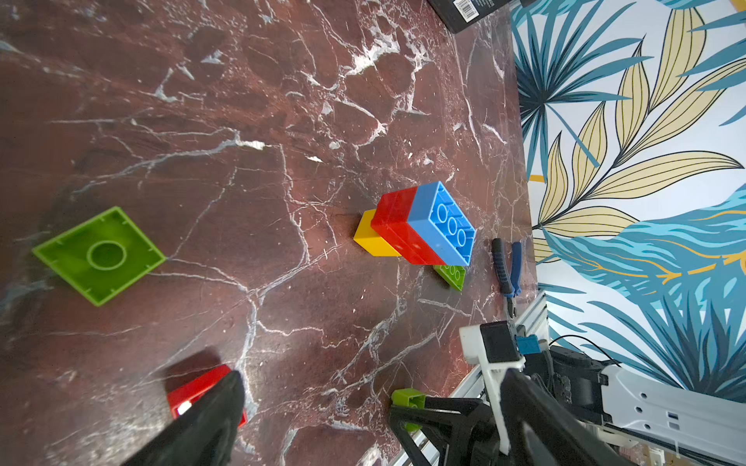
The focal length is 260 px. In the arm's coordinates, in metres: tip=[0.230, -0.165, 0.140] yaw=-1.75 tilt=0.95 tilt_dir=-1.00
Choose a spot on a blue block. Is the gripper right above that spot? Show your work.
Blue block: at (436, 219)
Where the gripper would land: (243, 326)
Gap right in the picture: about 0.093 m
Gap up in the picture: about 0.070 m
Picture right, in the arm's axes = (cos(yaw), sin(yaw)) = (cos(-1.75), sin(-1.75)) = (-0.178, -0.984)
Picture up, in the arm's axes = (-sin(yaw), cos(yaw)) = (0.984, -0.178)
Move = gap right * picture right + gap up * picture up = 0.093 * (-0.178, -0.984) + 0.070 * (0.984, -0.178) = (0.052, -0.104) m
New position = tip + move = (0.230, -0.165) + (0.052, -0.104) = (0.282, -0.269) m
Distance to move = sqrt(0.052^2 + (-0.104)^2) = 0.116 m
Lined up (within 0.02 m)? 0.116 >= 0.02, so no
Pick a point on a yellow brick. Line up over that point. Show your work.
Yellow brick: at (369, 238)
Where the gripper would land: (243, 326)
Gap right in the picture: about 0.098 m
Gap up in the picture: about 0.063 m
Picture right, in the arm's axes = (cos(yaw), sin(yaw)) = (cos(-1.75), sin(-1.75)) = (-0.178, -0.984)
Picture up, in the arm's axes = (-sin(yaw), cos(yaw)) = (0.984, -0.178)
Move = gap right * picture right + gap up * picture up = 0.098 * (-0.178, -0.984) + 0.063 * (0.984, -0.178) = (0.045, -0.108) m
New position = tip + move = (0.230, -0.165) + (0.045, -0.108) = (0.275, -0.273) m
Distance to move = sqrt(0.045^2 + (-0.108)^2) = 0.117 m
Lined up already (within 0.02 m)? 0.117 >= 0.02, so no
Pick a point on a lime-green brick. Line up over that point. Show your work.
Lime-green brick: at (102, 254)
Where the gripper would land: (243, 326)
Gap right in the picture: about -0.072 m
Gap up in the picture: about 0.045 m
Picture right, in the arm's axes = (cos(yaw), sin(yaw)) = (cos(-1.75), sin(-1.75)) = (-0.178, -0.984)
Picture up, in the arm's axes = (-sin(yaw), cos(yaw)) = (0.984, -0.178)
Move = gap right * picture right + gap up * picture up = -0.072 * (-0.178, -0.984) + 0.045 * (0.984, -0.178) = (0.057, 0.063) m
New position = tip + move = (0.230, -0.165) + (0.057, 0.063) = (0.287, -0.102) m
Distance to move = sqrt(0.057^2 + 0.063^2) = 0.085 m
Lined up already (within 0.02 m)? 0.085 >= 0.02, so no
